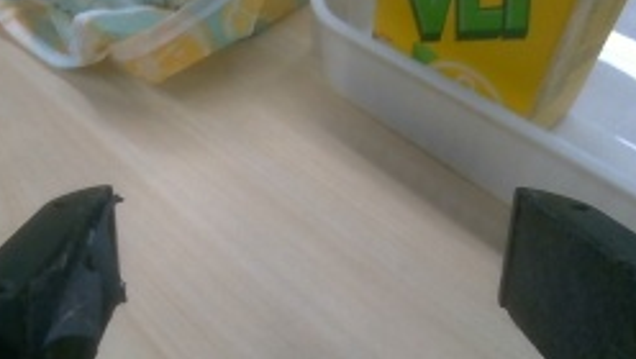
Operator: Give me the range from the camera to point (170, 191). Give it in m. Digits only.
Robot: 0.196
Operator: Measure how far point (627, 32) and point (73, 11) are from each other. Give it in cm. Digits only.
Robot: 23.0
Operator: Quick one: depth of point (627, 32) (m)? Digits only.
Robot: 0.247
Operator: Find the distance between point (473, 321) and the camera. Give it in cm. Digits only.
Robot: 16.9
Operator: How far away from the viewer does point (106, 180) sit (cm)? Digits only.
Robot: 19.9
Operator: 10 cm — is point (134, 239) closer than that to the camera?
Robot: no
